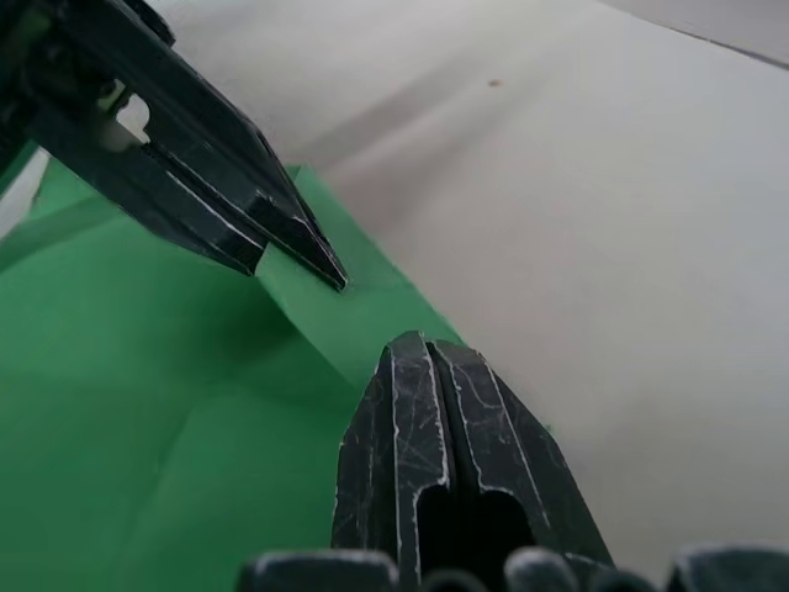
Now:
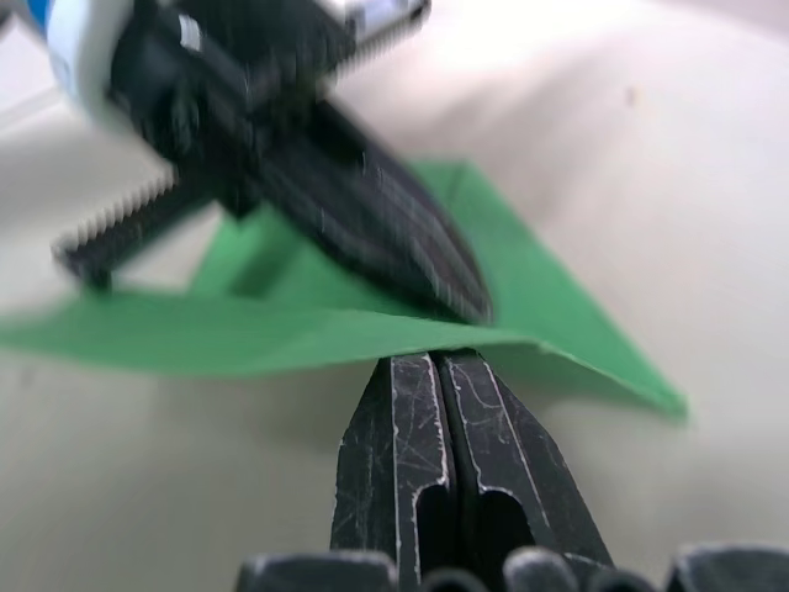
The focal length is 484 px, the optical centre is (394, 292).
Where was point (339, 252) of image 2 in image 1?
moved
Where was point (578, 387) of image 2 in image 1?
hidden
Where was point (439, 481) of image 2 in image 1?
on the gripper
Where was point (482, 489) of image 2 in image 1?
on the gripper
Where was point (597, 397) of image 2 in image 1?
hidden
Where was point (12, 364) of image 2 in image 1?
out of view
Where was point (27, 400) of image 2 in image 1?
out of view
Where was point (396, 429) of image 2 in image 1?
on the gripper
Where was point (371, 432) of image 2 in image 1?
on the gripper
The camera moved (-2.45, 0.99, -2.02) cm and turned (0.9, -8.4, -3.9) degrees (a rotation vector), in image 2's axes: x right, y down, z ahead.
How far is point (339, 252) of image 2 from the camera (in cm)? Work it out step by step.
Match in image 1: it moved, so can't triangulate
Estimated depth ≈ 11.9 cm
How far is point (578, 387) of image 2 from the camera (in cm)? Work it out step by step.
Match in image 1: hidden, so can't triangulate
Estimated depth ≈ 11.1 cm
